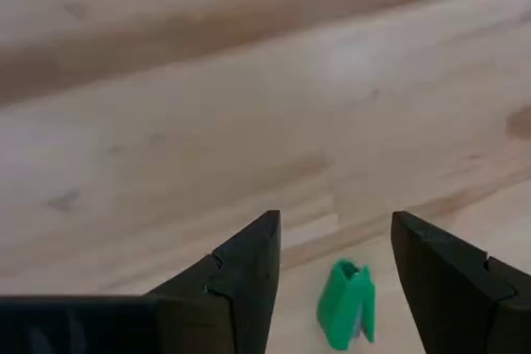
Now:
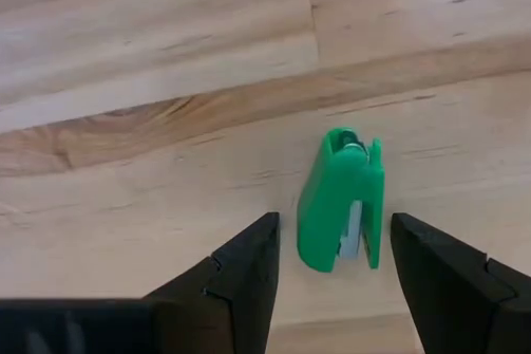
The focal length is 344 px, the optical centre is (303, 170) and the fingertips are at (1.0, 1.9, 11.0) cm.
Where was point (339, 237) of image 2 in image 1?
[351, 326]
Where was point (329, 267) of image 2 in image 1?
[346, 346]
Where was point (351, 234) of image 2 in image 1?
[357, 323]
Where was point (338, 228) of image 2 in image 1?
[351, 320]
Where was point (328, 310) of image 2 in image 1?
out of view
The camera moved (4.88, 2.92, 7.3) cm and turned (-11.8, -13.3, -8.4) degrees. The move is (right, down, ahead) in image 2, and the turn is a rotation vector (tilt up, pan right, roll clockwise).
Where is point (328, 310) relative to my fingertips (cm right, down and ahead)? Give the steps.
Same point in image 1: out of view, so can't triangulate
Depth by eye ≈ 13.1 cm
Right of the camera = (x − centre x) × depth / focal length = (328 − 303) × 13.1 / 344 = 1.0 cm
Down from the camera = (y − centre y) × depth / focal length = (310 − 170) × 13.1 / 344 = 5.3 cm
Offset = (right, down, depth) − fingertips = (1.0, 5.3, 13.1) − (1.0, 1.9, 11.0) = (0.0, 3.4, 2.1) cm
Would closing now pinch that exact spot? no
